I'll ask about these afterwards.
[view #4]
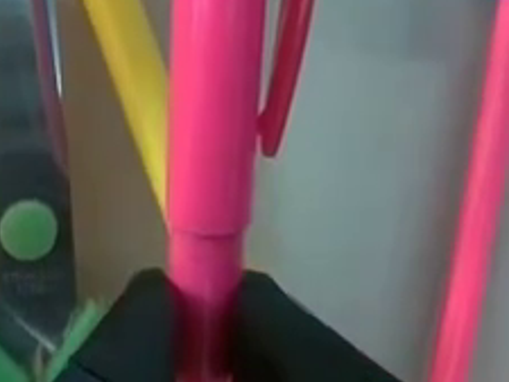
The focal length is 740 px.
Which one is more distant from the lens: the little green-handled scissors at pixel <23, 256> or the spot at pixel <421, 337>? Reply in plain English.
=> That's the spot at pixel <421, 337>.
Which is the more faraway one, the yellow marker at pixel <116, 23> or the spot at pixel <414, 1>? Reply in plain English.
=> The spot at pixel <414, 1>, I'd say.
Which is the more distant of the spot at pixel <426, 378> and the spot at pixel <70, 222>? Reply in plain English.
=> That would be the spot at pixel <426, 378>.
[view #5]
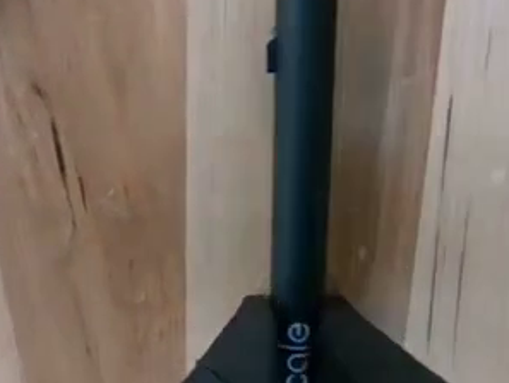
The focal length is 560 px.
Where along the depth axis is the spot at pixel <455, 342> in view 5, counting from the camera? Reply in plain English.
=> I'd estimate 9.2 cm.
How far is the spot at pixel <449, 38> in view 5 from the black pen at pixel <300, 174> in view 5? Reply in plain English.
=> Roughly 2.8 cm in a straight line.
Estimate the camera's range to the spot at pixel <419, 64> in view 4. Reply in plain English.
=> 15.2 cm or so.
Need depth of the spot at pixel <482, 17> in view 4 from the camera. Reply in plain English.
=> 15.4 cm from the camera.
